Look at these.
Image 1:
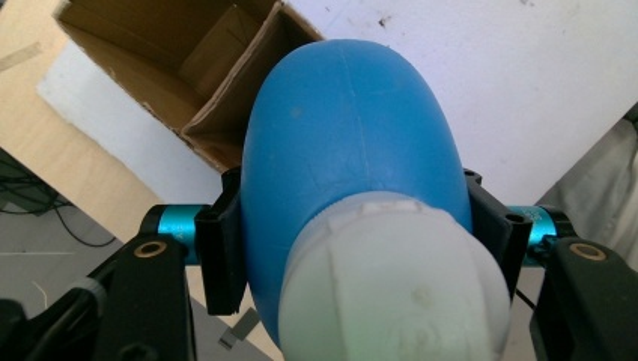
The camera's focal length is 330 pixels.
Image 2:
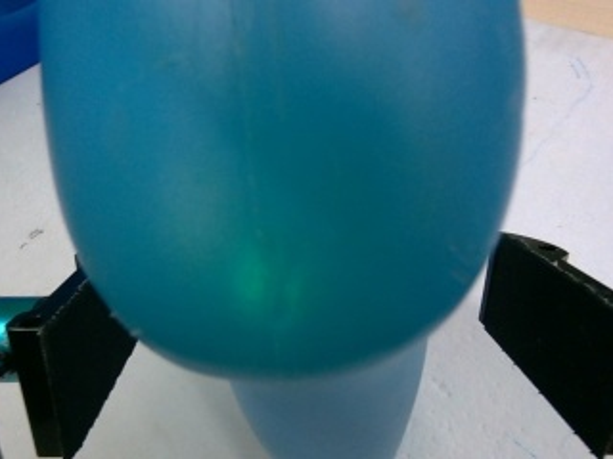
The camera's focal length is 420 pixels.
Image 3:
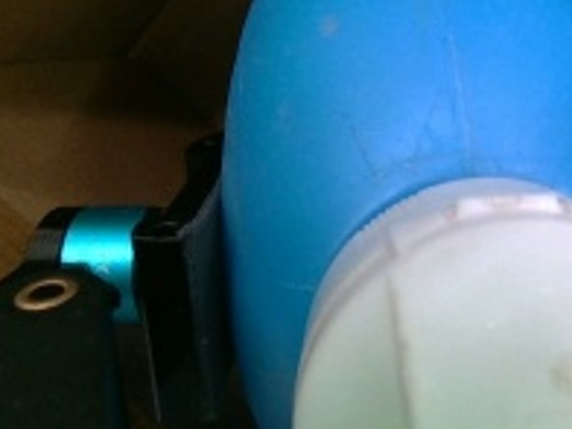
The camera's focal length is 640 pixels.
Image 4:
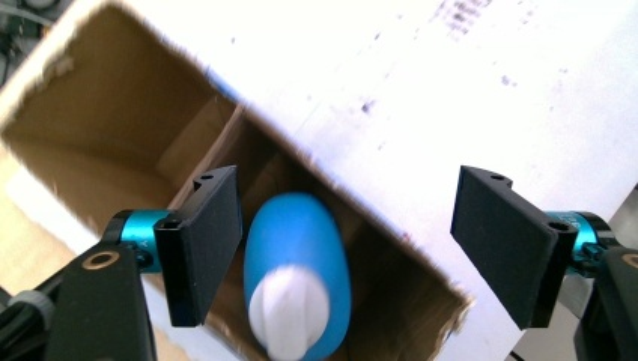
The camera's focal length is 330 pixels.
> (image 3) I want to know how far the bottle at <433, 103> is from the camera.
The bottle at <433, 103> sits about 7.6 cm away.
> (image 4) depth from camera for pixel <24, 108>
Its depth is about 17.9 cm.
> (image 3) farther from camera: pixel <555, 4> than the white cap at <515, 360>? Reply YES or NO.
YES
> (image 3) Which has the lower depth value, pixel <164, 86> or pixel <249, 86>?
Pixel <249, 86> is closer to the camera.
